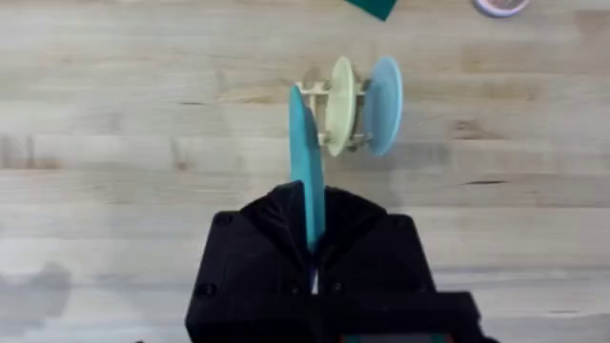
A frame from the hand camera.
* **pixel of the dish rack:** column 329, row 95
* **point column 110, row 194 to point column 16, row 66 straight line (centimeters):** 21.3
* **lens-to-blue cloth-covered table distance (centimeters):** not in frame
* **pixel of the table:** column 115, row 125
